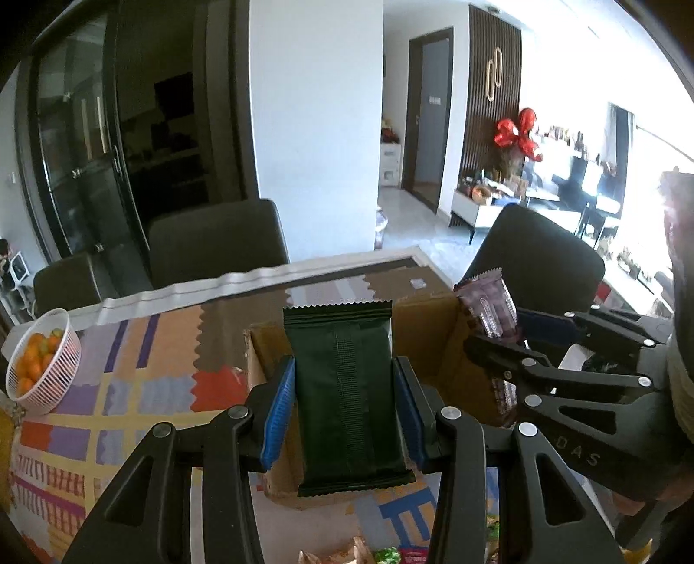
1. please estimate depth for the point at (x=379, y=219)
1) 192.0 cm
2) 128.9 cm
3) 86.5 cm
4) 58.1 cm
1
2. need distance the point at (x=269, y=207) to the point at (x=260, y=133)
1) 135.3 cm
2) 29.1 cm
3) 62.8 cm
3
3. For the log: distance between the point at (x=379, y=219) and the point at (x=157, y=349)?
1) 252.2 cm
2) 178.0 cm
2
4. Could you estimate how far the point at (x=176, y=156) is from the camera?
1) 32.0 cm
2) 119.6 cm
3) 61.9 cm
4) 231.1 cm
4
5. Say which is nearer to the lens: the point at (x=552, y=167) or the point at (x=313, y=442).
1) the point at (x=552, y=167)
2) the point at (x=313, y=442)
2
